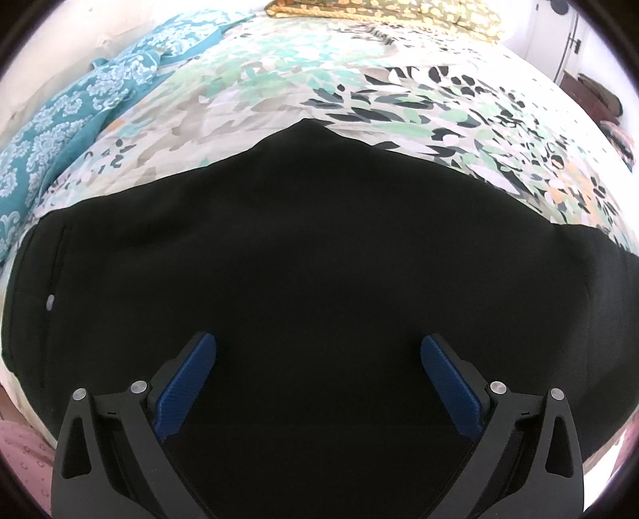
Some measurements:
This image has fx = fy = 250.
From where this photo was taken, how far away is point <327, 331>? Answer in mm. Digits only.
109
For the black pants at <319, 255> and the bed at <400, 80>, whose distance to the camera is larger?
bed
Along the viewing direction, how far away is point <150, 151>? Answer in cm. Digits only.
22.2
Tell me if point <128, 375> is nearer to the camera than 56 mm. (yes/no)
no
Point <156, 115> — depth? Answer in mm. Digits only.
267
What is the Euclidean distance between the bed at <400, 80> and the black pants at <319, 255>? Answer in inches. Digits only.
13.0
